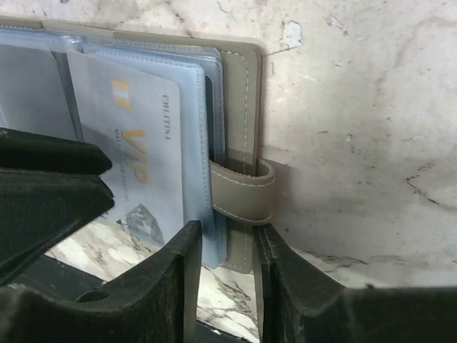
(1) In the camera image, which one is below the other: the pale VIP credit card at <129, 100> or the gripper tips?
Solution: The gripper tips.
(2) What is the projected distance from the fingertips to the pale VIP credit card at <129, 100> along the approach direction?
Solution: 2.9 cm.
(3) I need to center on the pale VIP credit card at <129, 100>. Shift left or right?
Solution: Left.
